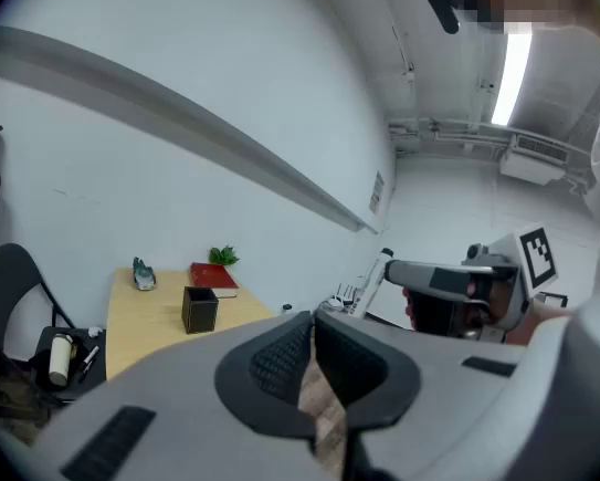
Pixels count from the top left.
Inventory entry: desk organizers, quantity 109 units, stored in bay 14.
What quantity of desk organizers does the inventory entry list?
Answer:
109 units
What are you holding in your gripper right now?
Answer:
I don't see anything held in my gripper.
Tell me the distance from the viewpoint to the pen holder at <199, 309>. I need it in cm. Answer in JSON.
Answer:
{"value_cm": 44.9}
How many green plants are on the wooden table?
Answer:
There is one green plant on the table.
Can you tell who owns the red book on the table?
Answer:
No, I can't tell who owns it from the photo.
